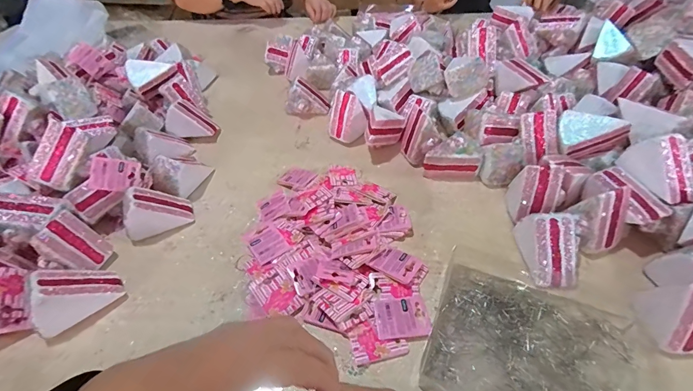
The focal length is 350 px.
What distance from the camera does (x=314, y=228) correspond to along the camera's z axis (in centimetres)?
49.7

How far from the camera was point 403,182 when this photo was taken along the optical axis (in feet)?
1.933

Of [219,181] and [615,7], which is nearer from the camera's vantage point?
[219,181]

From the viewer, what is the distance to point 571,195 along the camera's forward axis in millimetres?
507

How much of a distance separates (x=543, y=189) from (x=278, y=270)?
0.373m

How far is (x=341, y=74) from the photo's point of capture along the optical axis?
2.477ft

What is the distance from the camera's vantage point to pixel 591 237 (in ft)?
1.470

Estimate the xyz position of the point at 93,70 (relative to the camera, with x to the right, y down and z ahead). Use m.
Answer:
(-0.525, -0.259, 0.717)

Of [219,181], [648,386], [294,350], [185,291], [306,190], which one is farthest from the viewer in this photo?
[219,181]

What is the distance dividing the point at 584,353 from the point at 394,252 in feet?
0.762

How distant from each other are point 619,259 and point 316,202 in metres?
0.422

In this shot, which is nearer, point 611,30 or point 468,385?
point 468,385

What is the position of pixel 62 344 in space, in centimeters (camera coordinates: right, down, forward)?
(-34.4, 18.0, 41.8)

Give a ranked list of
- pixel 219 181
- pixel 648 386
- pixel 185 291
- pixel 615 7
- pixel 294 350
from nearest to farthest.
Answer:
pixel 294 350, pixel 648 386, pixel 185 291, pixel 219 181, pixel 615 7

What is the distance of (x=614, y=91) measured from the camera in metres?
0.686

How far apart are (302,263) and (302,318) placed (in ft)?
0.231

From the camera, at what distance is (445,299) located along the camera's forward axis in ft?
1.395

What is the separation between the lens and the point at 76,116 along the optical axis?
0.602 metres

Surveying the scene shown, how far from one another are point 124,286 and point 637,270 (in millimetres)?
676

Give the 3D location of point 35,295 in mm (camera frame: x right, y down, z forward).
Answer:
(-346, 112, 385)

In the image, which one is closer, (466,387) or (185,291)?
(466,387)

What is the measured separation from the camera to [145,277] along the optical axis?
0.472 meters

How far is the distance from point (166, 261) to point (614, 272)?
2.007 feet
